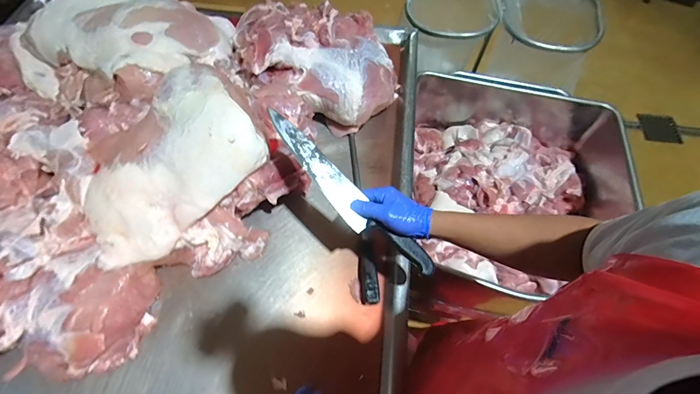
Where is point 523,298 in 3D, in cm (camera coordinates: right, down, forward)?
(38.1, 22.3, 76.0)

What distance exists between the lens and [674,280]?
0.682ft

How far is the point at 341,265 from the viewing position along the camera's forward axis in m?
0.664

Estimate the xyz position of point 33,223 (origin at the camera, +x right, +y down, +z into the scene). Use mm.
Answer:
(-556, 46, 608)

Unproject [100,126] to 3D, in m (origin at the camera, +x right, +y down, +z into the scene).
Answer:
(-0.507, -0.144, 0.703)

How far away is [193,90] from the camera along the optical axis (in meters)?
0.629

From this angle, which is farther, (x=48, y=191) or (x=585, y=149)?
(x=585, y=149)

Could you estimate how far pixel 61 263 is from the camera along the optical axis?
584mm

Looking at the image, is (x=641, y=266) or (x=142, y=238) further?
(x=142, y=238)

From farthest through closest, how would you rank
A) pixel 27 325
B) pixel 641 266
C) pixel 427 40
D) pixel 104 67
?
pixel 427 40 → pixel 104 67 → pixel 27 325 → pixel 641 266

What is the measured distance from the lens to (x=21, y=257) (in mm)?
579

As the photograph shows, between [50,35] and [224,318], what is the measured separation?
0.724m

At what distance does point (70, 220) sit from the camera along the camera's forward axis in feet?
2.068

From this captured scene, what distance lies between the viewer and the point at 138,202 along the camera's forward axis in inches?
23.56

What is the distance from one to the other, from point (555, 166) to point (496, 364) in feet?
3.571

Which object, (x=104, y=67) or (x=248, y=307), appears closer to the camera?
(x=248, y=307)

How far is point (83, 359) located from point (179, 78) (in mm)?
501

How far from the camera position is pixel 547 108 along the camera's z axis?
1.220 metres

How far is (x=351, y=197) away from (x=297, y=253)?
20.1 cm

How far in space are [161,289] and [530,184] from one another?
1.037 meters

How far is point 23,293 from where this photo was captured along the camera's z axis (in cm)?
55.3

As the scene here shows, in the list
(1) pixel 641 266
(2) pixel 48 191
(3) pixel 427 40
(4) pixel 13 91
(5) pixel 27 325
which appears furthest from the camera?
(3) pixel 427 40

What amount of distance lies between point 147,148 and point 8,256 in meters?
0.280
